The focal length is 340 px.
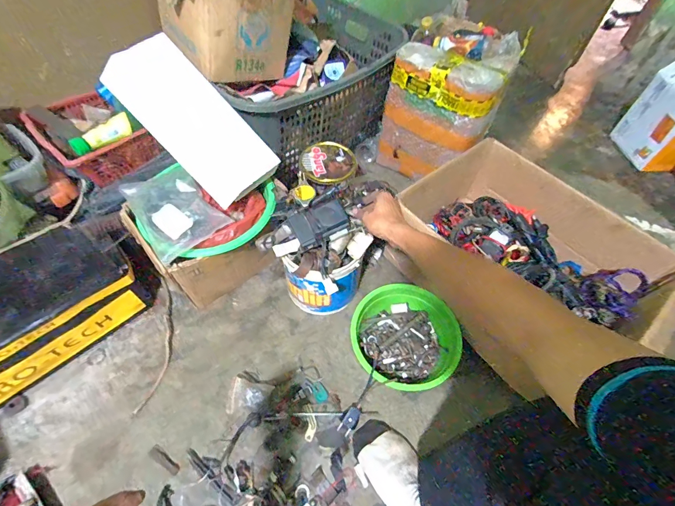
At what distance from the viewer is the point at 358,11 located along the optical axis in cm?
100.6

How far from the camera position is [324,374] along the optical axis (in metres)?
0.718

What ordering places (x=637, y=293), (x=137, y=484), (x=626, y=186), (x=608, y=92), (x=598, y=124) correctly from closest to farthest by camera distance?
(x=137, y=484), (x=637, y=293), (x=626, y=186), (x=598, y=124), (x=608, y=92)

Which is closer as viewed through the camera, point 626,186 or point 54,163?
point 54,163

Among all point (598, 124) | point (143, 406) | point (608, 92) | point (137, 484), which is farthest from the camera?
point (608, 92)

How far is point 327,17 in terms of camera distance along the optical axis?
1054 millimetres

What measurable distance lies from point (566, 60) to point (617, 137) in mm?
432

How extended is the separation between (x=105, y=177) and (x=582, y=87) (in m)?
1.758

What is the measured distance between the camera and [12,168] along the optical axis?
609 mm

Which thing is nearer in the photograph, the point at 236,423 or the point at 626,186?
the point at 236,423

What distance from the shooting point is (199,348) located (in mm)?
747

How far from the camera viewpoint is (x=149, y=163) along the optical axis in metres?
0.731

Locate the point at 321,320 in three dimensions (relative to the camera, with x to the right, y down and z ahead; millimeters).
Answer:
(-36, 157, 786)

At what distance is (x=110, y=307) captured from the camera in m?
0.728

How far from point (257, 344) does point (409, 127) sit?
69.6 centimetres

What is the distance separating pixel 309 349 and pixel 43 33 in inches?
33.82

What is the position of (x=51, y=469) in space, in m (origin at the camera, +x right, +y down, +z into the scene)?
(-0.523, 0.396, 0.614)

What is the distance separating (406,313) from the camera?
77.1 centimetres

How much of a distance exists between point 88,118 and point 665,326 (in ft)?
4.760

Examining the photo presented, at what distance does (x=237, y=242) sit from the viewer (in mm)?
666

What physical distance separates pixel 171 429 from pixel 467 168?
0.928 metres

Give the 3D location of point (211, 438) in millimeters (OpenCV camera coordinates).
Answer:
(-244, 360, 653)

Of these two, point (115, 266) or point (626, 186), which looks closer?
point (115, 266)
